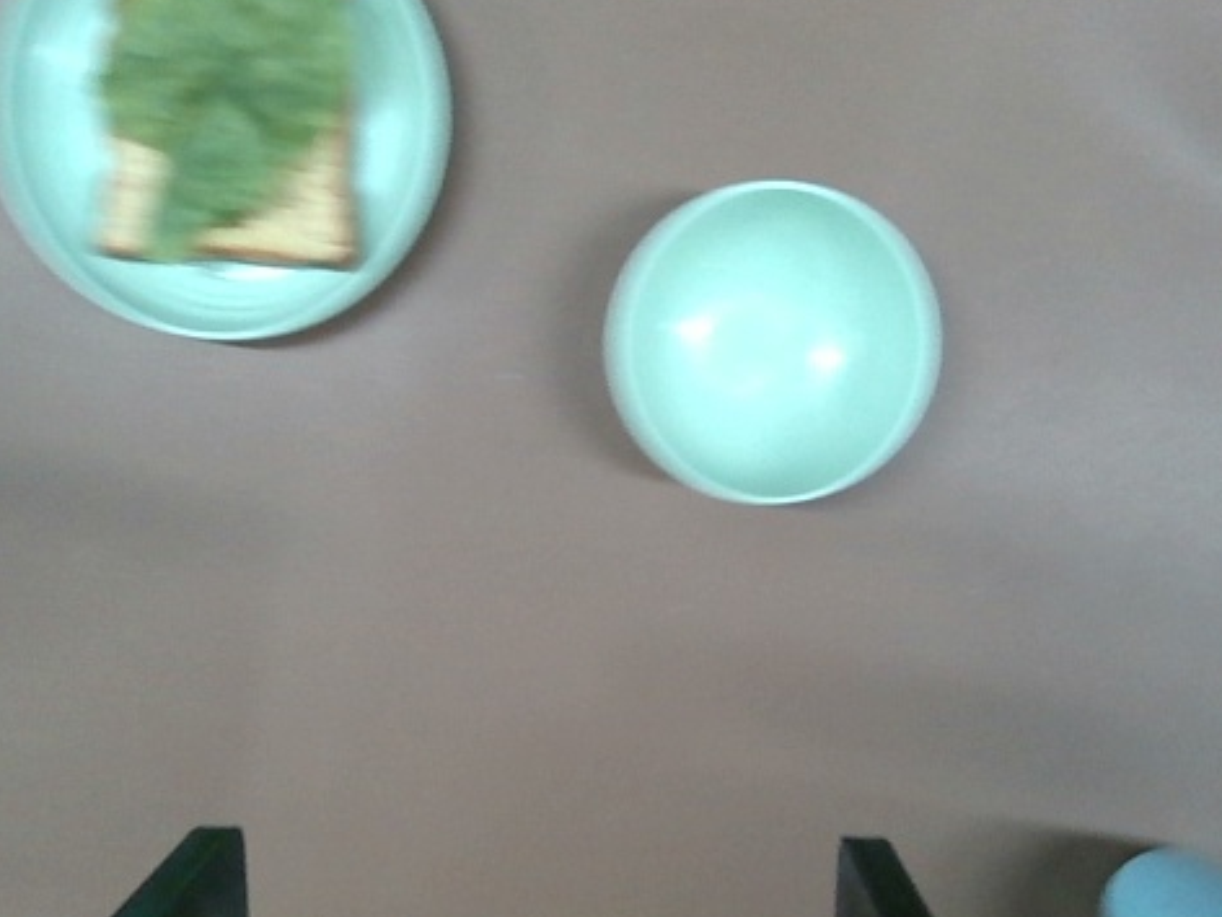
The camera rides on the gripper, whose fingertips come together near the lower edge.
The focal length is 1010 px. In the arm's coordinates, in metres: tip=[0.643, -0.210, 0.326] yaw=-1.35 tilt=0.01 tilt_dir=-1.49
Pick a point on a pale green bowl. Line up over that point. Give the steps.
Pale green bowl: at (772, 332)
Spot straight below the gripper: (580, 579)
Offset right in the image ≈ 0.091 m
Offset up in the image ≈ 0.116 m
Image right, in the arm's axes = (cos(yaw), sin(yaw)) = (cos(-1.35), sin(-1.35)) = (0.219, -0.976)
Image up, in the arm's axes = (-sin(yaw), cos(yaw)) = (0.976, 0.219)
Move = offset right × image right + offset up × image up = 0.091 × (0.219, -0.976) + 0.116 × (0.976, 0.219) = (0.133, -0.063) m
Goal = tip + move = (0.643, -0.210) + (0.133, -0.063) = (0.776, -0.273) m
Length of the move = √(0.133² + (-0.063)²) = 0.147 m
Already lined up (within 0.02 m)? 0.147 ≥ 0.02, so no
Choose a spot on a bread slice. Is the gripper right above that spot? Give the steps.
Bread slice: at (306, 226)
Spot straight below the gripper: (580, 579)
Offset right in the image ≈ -0.119 m
Offset up in the image ≈ 0.166 m
Image right, in the arm's axes = (cos(yaw), sin(yaw)) = (cos(-1.35), sin(-1.35)) = (0.219, -0.976)
Image up, in the arm's axes = (-sin(yaw), cos(yaw)) = (0.976, 0.219)
Move = offset right × image right + offset up × image up = -0.119 × (0.219, -0.976) + 0.166 × (0.976, 0.219) = (0.136, 0.152) m
Goal = tip + move = (0.643, -0.210) + (0.136, 0.152) = (0.779, -0.058) m
Length of the move = √(0.136² + 0.152²) = 0.204 m
Lined up (within 0.02 m)? 0.204 ≥ 0.02, so no
